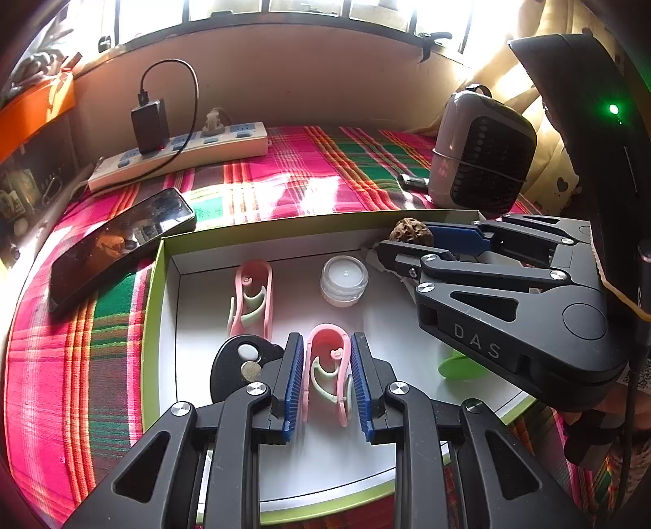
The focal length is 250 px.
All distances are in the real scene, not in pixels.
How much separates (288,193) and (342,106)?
11.88 inches

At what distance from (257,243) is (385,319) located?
0.302ft

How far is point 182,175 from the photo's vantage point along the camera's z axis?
0.794 feet

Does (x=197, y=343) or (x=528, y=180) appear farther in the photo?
(x=528, y=180)

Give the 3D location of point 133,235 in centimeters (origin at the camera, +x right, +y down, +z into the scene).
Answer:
(-15.7, -3.3, 16.0)

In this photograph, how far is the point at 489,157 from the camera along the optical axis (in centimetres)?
18.1

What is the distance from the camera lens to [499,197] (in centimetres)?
21.2

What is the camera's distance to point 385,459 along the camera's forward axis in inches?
3.85

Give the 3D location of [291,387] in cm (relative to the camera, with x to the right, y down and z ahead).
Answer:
(-1.2, 3.9, 8.1)

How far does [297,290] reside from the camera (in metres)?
0.155

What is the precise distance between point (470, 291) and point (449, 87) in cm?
55.5

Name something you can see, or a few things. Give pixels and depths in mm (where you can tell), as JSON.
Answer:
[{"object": "green-rimmed white box", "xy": [155, 286], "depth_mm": 109}, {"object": "small clear jar", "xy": [344, 280]}, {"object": "pink clip", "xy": [328, 374], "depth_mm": 110}, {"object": "black disc", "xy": [240, 362], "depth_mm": 104}, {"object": "walnut", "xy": [411, 232], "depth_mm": 145}, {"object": "black phone", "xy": [118, 248], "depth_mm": 150}]

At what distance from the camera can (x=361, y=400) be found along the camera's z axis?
0.081m

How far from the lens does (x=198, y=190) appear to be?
0.221 metres

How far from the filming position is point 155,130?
21.6 cm

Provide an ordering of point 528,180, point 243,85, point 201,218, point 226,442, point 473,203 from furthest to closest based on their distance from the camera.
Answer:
point 528,180
point 243,85
point 473,203
point 201,218
point 226,442

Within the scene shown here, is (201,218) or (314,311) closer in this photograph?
(314,311)

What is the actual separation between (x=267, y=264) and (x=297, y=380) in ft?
0.242
